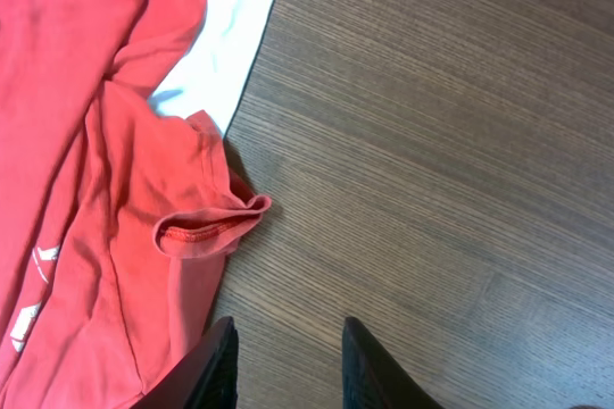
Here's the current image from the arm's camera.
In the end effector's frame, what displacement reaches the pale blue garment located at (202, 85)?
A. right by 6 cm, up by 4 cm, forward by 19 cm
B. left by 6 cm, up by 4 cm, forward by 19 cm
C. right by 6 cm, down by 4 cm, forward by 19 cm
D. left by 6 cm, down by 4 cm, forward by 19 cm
B.
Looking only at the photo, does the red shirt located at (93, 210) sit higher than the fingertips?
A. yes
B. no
A.
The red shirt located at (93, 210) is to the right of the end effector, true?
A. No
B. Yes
A.
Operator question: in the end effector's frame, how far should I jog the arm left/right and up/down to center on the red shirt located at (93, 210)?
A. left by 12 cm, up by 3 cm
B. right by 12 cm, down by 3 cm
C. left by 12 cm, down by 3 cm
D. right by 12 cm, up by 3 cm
C.
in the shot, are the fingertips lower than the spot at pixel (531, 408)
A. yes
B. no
B.
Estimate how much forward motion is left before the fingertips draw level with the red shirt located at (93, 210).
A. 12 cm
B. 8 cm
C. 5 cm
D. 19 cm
A.
